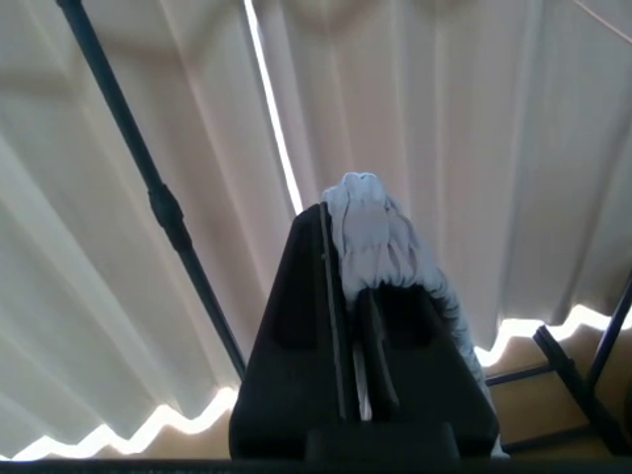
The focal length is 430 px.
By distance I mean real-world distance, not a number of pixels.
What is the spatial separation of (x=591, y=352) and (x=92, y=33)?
130.1 cm

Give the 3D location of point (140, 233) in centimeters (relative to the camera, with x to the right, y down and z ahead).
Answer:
(-34.1, -0.7, 82.9)

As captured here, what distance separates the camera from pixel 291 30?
583mm

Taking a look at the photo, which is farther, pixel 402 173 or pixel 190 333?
pixel 190 333

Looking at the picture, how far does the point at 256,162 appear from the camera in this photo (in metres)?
0.734

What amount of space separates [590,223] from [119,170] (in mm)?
962

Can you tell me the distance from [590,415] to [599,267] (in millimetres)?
353

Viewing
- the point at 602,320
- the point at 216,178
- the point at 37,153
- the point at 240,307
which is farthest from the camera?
the point at 602,320

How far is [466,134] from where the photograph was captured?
76.0 centimetres

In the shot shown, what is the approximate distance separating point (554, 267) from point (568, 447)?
41.7 centimetres

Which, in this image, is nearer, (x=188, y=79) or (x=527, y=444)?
(x=188, y=79)

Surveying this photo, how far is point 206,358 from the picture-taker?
1136 millimetres

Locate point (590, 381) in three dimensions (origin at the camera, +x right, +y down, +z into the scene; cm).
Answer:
(64.3, 33.8, 102.1)

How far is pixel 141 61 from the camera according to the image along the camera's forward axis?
1.991 ft

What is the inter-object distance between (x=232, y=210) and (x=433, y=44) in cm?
45.4

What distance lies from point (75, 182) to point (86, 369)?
0.552m

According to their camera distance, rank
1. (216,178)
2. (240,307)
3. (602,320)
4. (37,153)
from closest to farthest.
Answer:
1. (37,153)
2. (216,178)
3. (240,307)
4. (602,320)

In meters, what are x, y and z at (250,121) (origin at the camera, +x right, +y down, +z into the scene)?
(-0.103, -0.181, 0.675)

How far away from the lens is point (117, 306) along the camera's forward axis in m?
0.870

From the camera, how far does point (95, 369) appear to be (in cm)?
104.7

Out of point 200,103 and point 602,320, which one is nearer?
point 200,103

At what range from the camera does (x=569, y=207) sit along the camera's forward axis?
35.62 inches

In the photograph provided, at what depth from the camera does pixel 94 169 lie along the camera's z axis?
0.714 meters
